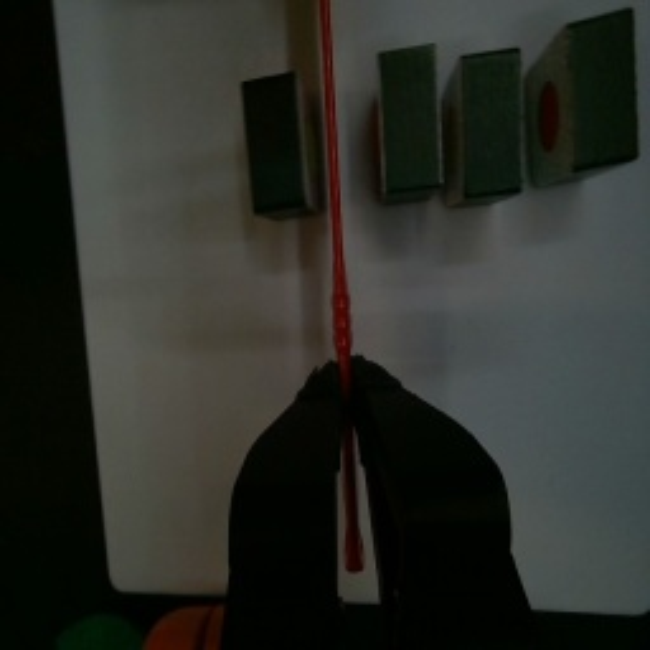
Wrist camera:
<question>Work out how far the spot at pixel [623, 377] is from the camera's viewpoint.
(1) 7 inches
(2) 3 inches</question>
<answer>1</answer>
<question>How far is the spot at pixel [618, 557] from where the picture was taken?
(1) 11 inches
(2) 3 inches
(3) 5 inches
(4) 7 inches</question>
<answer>4</answer>
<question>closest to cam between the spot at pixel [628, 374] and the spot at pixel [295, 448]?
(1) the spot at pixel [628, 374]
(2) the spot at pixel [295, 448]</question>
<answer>2</answer>
